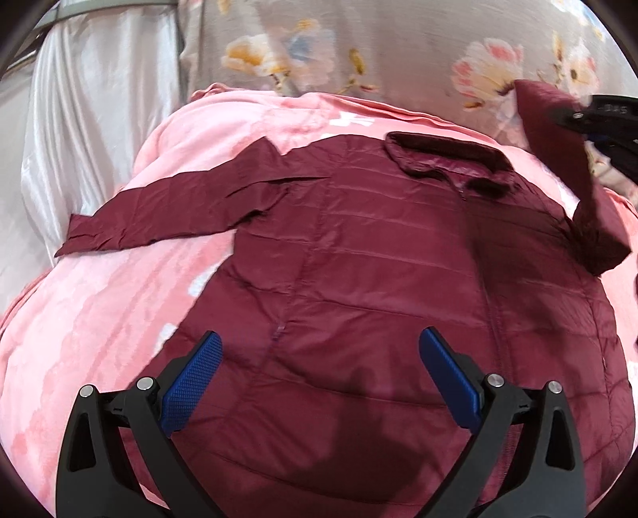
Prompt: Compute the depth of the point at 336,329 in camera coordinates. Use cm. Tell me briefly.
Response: Estimated at 16.2 cm.

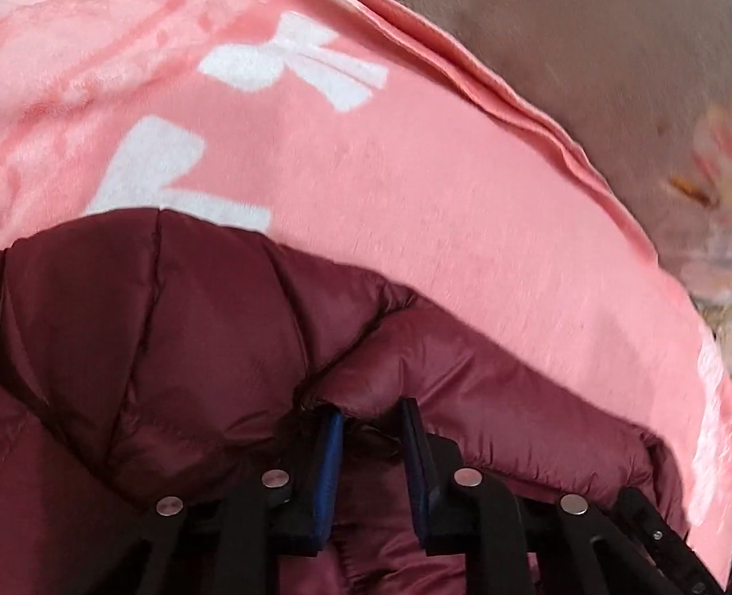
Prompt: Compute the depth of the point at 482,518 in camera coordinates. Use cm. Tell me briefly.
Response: Estimated at 6.0 cm.

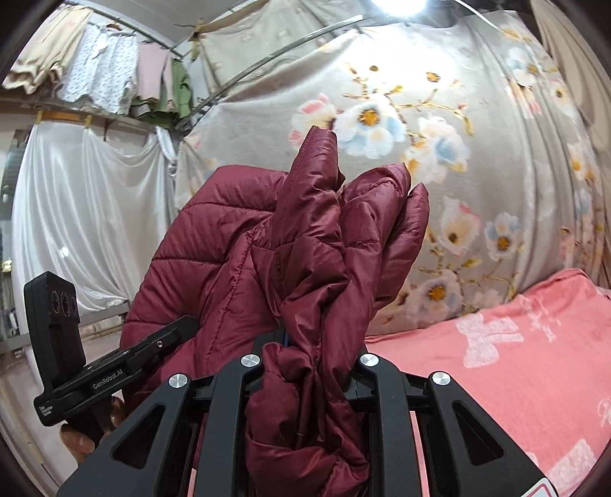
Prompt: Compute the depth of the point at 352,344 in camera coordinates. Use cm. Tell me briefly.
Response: Estimated at 7.9 cm.

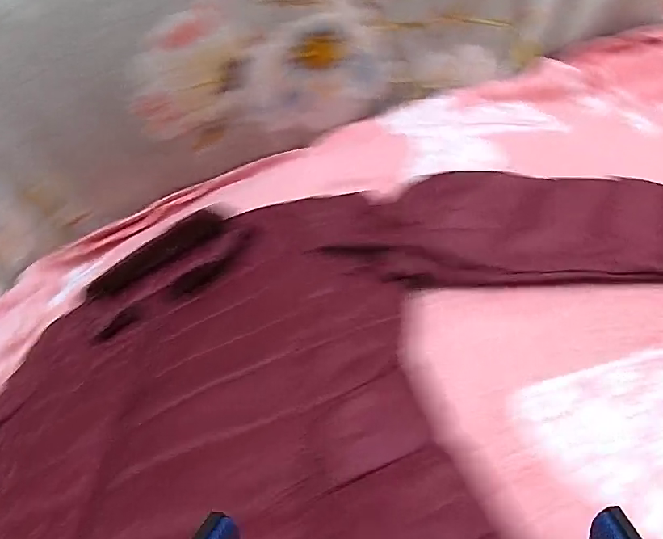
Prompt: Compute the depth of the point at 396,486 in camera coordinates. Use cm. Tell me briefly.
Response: Estimated at 20.6 cm.

